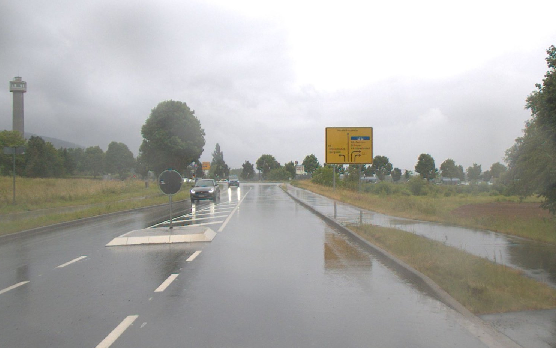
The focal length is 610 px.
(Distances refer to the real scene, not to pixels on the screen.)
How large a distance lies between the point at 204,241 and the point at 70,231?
10.2 meters

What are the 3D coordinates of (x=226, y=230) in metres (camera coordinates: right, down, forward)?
(-1.55, 1.61, 18.26)

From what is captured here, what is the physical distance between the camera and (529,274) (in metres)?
9.06

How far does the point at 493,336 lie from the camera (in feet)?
20.0

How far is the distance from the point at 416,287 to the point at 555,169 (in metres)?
17.0

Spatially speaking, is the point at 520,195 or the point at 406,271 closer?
the point at 406,271

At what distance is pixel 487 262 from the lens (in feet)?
32.4

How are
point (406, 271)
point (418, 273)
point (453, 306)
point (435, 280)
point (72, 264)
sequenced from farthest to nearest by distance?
point (72, 264) → point (406, 271) → point (418, 273) → point (435, 280) → point (453, 306)

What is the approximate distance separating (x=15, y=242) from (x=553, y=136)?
2007cm

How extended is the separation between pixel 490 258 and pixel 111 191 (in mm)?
40961

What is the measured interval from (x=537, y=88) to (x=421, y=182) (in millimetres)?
22444

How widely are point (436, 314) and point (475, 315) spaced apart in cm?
44

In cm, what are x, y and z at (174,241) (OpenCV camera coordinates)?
(-248, 153, 1457)

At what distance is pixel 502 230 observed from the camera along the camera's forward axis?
54.0ft

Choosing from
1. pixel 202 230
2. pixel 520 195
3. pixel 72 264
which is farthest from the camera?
pixel 520 195

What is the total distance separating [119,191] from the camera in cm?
4972

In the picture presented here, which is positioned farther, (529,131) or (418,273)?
(529,131)

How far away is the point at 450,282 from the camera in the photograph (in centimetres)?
836

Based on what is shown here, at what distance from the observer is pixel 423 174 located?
4500 centimetres

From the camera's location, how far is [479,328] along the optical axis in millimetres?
6781

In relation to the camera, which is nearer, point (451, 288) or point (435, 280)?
point (451, 288)

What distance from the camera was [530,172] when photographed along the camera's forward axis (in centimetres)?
2870

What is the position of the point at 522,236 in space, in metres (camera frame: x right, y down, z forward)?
(6.19, 1.52, 15.21)
